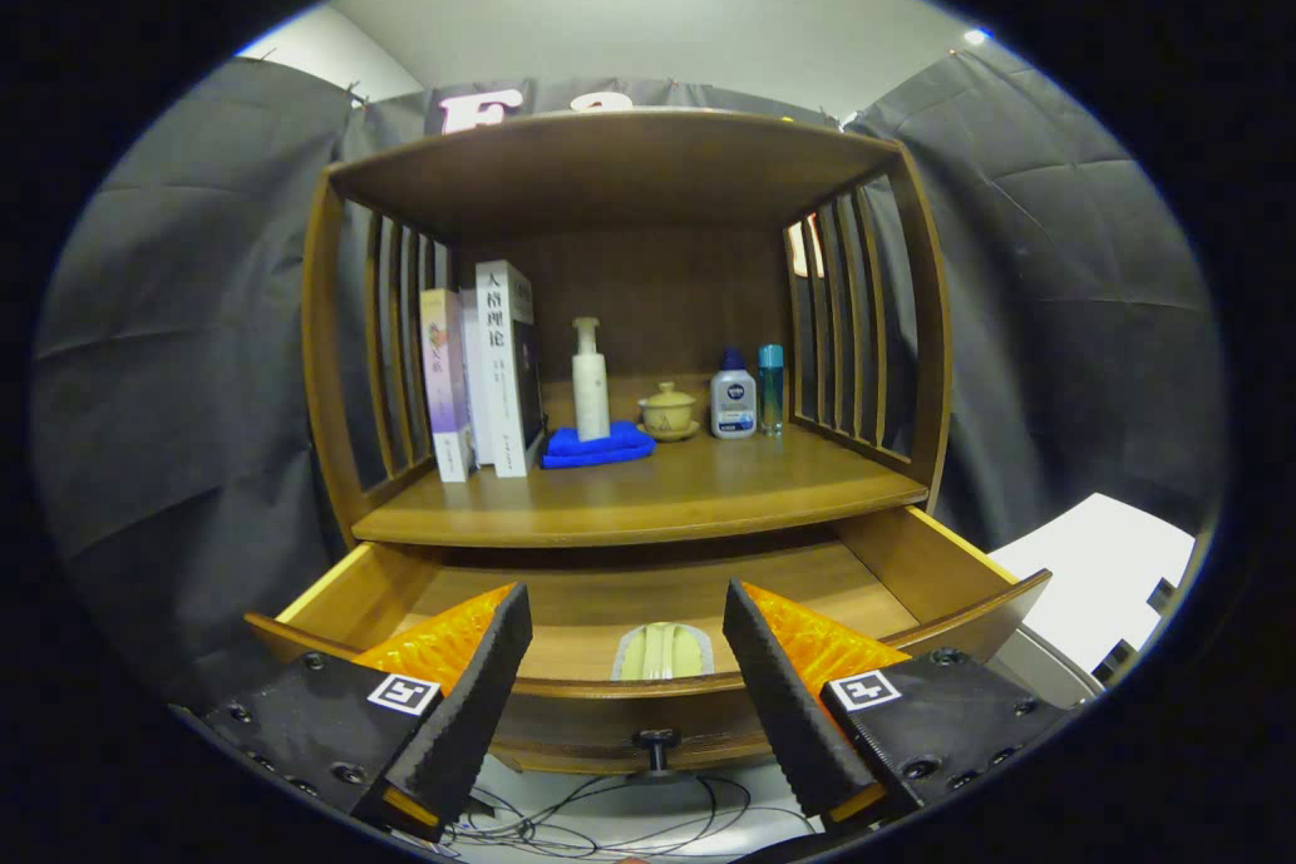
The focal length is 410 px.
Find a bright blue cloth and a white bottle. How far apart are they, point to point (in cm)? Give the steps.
Bright blue cloth: pixel (630, 445), depth ≈ 49.3 cm
White bottle: pixel (591, 401), depth ≈ 53.3 cm
Offset across the image ≈ 8.1 cm
Depth offset = 53.3 - 49.3 = 4.0 cm
Straight-line distance = √(offset across the image² + depth offset²) = √(8.1² + 4.0²) = 9.0 cm
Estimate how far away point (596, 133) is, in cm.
26.9
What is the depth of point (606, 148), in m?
0.302
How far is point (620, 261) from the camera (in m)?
0.596
